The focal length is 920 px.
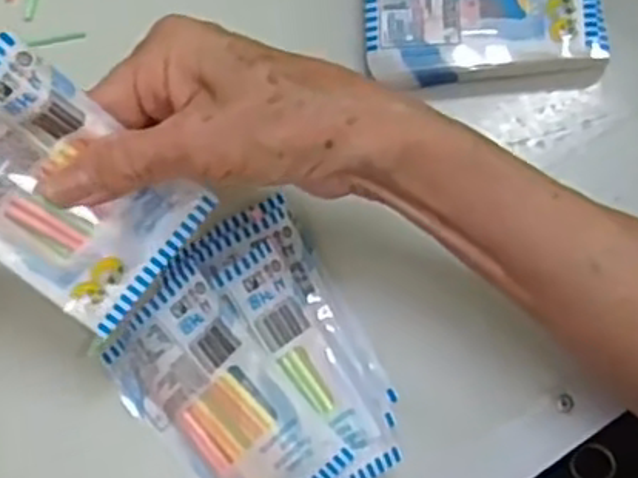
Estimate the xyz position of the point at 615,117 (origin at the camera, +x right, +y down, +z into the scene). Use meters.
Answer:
(0.136, -0.055, 0.410)

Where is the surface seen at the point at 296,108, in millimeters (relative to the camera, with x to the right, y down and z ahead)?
(-7, -43, 306)

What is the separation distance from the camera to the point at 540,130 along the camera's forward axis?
1.361 ft

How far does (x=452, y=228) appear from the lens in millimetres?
332

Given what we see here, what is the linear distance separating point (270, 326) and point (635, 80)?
201 mm

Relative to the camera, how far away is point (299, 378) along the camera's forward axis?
1.255 feet

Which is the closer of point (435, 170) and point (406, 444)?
point (435, 170)

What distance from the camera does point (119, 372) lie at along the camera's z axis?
0.409m

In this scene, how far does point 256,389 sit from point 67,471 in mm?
90

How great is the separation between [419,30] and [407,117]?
102mm

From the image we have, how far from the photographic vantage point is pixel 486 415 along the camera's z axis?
0.404 metres

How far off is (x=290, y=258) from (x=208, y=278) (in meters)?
0.035

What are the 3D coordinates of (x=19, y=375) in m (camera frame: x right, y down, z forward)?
(-0.125, 0.056, 0.412)

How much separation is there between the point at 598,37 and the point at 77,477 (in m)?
0.293

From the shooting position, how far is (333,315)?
393mm

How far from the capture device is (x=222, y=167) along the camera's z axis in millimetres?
315

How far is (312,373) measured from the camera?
0.381m

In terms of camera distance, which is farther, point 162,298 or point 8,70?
point 162,298

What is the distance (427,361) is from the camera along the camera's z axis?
0.410 m
